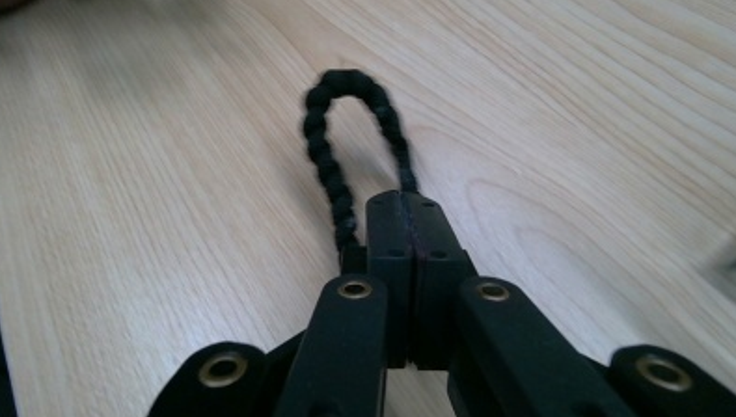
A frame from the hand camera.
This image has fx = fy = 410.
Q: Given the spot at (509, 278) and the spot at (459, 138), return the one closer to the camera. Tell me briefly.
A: The spot at (509, 278), it seems.
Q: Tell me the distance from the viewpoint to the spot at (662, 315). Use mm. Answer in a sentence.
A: The depth is 105 millimeters.
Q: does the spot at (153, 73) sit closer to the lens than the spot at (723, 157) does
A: no
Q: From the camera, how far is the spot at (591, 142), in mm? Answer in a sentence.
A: The spot at (591, 142) sits about 136 millimeters away.
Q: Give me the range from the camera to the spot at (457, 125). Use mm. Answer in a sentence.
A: It's roughly 144 millimeters from the lens.
